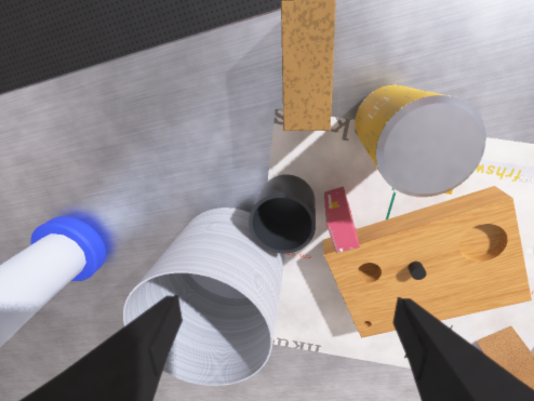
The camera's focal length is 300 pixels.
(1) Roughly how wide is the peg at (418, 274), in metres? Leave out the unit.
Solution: 0.015
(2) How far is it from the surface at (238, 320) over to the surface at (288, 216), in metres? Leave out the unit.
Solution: 0.144
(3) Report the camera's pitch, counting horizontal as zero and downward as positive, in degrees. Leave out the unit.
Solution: 64
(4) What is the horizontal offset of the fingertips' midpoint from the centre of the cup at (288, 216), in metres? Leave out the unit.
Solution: 0.064
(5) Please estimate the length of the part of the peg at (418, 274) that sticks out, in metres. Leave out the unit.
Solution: 0.012
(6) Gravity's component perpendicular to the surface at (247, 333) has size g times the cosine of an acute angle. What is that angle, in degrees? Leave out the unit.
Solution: 89
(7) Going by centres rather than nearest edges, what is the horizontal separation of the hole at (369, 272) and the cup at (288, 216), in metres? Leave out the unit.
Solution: 0.117
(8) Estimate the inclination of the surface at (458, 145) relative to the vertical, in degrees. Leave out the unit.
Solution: 90
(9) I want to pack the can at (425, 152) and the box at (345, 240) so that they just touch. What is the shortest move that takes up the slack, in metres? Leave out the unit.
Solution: 0.049
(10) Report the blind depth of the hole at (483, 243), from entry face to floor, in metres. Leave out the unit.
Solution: 0.011
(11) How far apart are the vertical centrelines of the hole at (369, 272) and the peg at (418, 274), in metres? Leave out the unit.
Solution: 0.049
